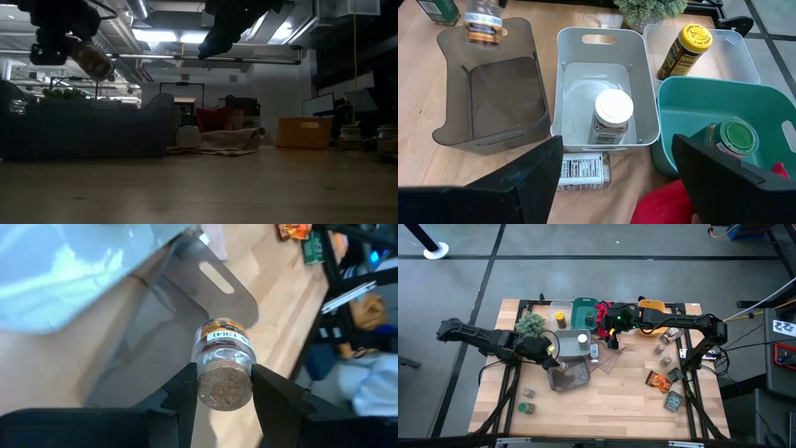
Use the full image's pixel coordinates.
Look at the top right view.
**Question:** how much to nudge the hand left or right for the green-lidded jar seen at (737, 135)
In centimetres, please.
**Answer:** 15 centimetres to the right

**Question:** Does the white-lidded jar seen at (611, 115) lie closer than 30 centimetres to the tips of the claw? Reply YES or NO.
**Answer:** YES

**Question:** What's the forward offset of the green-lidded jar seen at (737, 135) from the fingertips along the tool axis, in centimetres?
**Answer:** approx. 11 centimetres

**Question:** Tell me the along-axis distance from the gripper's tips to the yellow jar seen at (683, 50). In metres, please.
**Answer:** approx. 0.23 metres

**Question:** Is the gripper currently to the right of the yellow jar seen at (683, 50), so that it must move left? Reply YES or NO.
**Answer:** NO

